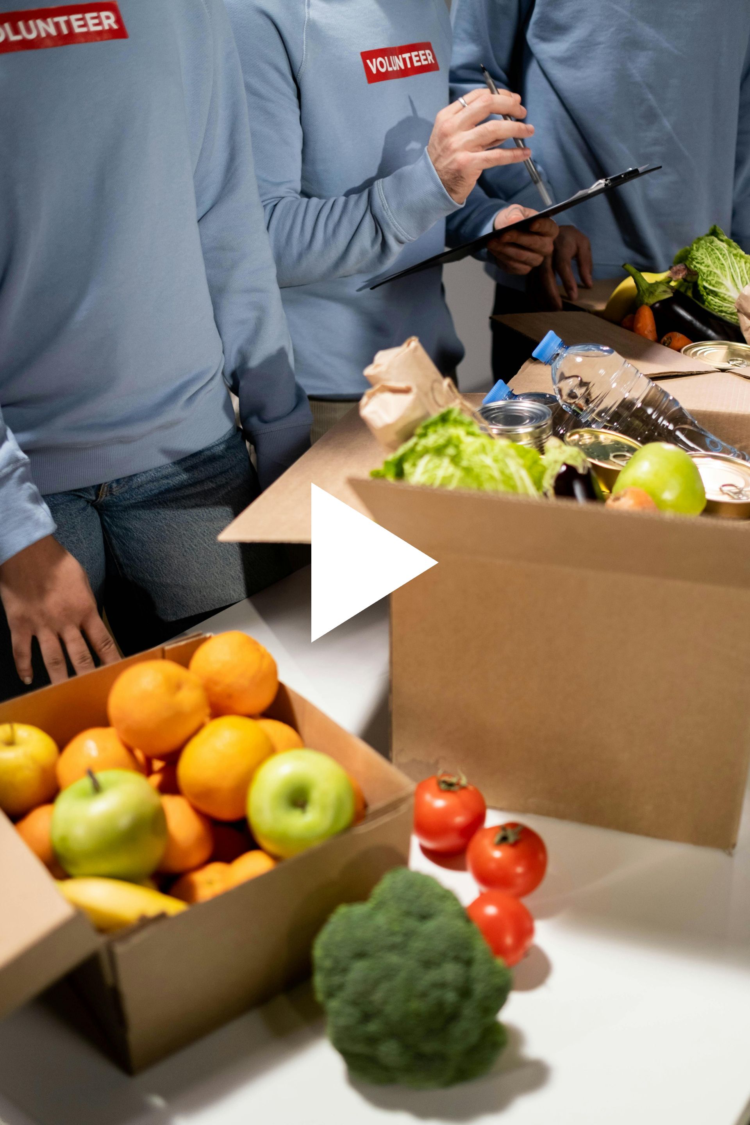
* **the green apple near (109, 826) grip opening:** 79mm
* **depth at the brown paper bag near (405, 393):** 1108mm
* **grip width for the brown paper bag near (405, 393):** 104mm
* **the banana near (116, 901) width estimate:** 39mm
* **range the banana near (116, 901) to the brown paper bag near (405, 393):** 489mm
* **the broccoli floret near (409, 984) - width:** 146mm
